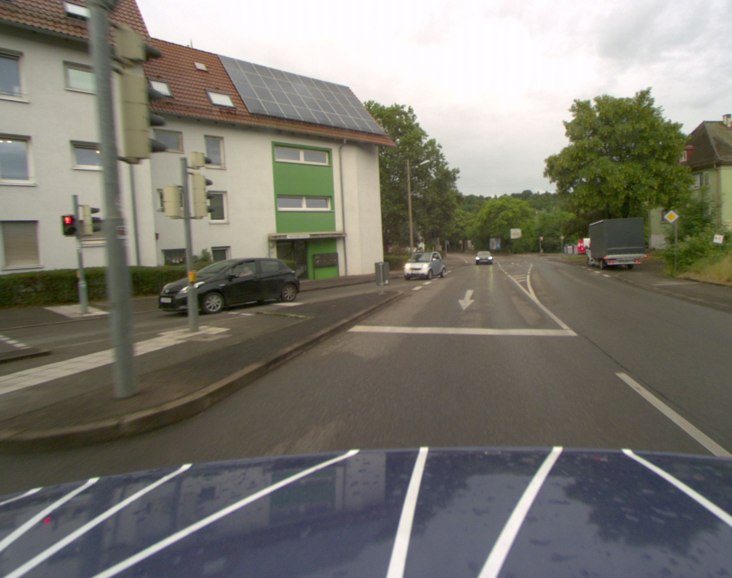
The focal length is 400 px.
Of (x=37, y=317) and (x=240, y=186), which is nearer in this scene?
(x=37, y=317)

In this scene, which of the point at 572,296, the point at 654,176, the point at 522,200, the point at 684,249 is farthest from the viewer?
the point at 522,200

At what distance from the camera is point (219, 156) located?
20.5 meters

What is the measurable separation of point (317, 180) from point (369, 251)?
5776 mm

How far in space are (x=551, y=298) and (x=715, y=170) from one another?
30153 mm

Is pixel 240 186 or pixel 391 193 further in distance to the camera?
pixel 391 193

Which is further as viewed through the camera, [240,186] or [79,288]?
[240,186]

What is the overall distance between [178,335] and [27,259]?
32.0ft

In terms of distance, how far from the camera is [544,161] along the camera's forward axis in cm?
3141

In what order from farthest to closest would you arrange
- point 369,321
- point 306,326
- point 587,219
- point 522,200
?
point 522,200
point 587,219
point 369,321
point 306,326

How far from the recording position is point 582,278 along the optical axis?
63.0ft

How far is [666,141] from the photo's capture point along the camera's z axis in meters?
24.8

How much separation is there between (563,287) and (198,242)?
1686 cm

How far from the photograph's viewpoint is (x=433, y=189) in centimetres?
3930

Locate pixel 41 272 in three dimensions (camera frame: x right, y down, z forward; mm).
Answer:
(-10587, -656, 14932)

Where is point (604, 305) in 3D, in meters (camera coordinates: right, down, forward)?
(6.59, 0.50, 10.20)

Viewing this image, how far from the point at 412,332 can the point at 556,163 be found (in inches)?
1054

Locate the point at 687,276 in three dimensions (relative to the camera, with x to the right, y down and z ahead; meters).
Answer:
(12.95, -0.41, 14.21)

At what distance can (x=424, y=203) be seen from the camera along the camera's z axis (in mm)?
42906

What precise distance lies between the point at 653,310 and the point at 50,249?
1874 centimetres

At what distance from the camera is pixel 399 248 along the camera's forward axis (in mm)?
32389

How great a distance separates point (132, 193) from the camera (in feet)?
52.2

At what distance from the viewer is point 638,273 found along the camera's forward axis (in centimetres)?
2088
